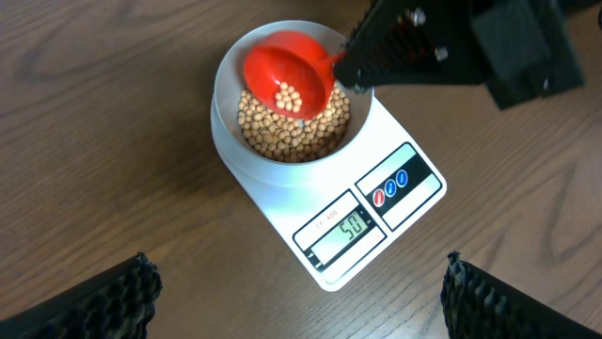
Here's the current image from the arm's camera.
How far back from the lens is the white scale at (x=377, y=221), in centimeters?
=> 27.4 cm or so.
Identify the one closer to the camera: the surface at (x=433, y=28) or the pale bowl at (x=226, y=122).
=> Looks like the surface at (x=433, y=28).
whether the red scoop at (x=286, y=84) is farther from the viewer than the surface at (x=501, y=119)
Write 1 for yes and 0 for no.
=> 0
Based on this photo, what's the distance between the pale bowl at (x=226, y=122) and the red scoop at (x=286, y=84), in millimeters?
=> It comes to 53 mm.
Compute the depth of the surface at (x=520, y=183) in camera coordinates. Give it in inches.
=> Roughly 12.0 in.
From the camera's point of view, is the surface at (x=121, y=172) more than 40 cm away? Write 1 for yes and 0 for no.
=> 0
